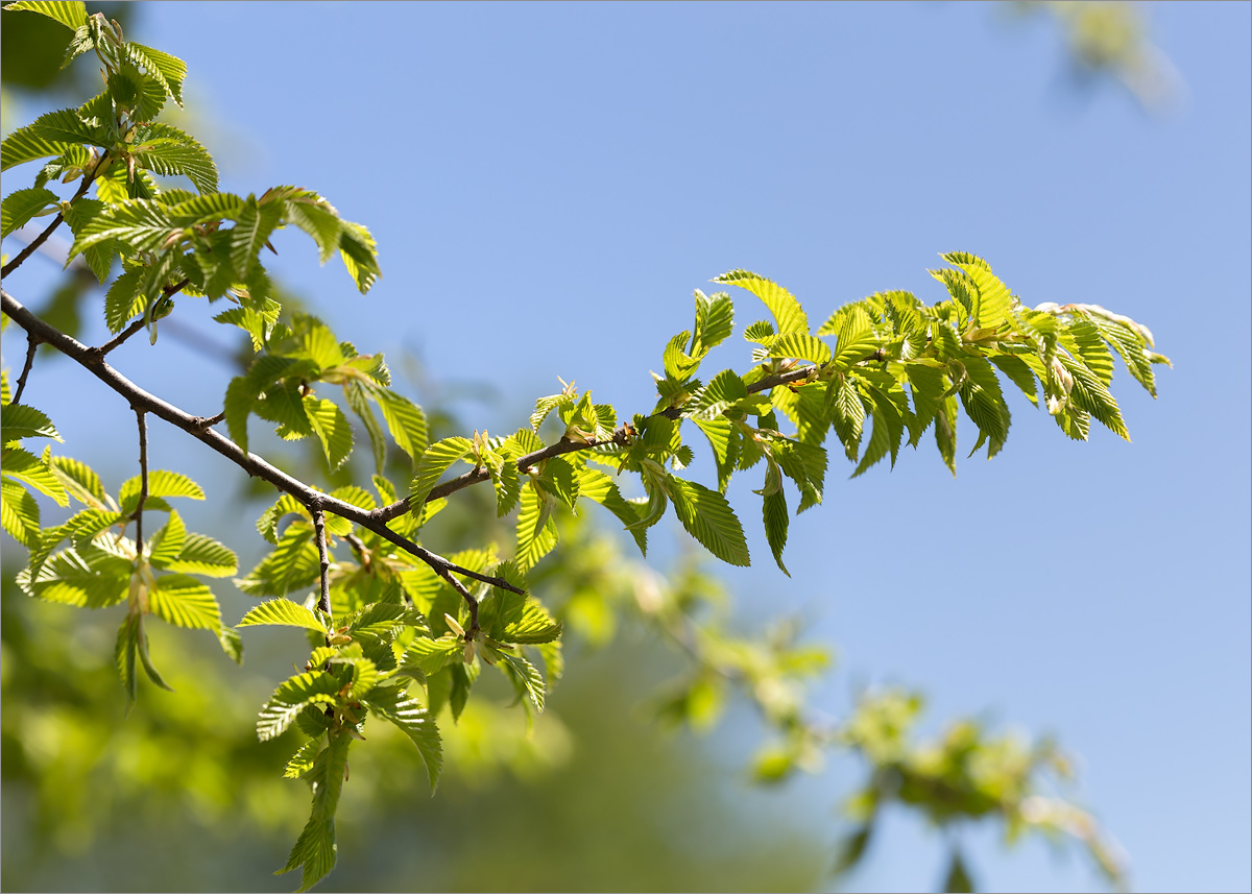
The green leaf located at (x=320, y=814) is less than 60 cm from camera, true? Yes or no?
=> Yes.
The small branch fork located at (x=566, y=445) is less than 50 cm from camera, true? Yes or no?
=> Yes.
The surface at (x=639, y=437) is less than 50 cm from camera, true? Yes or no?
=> Yes.
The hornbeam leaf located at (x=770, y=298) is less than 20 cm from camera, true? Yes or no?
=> No.
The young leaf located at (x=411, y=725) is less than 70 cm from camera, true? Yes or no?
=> Yes.
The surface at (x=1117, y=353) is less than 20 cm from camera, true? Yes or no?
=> No.
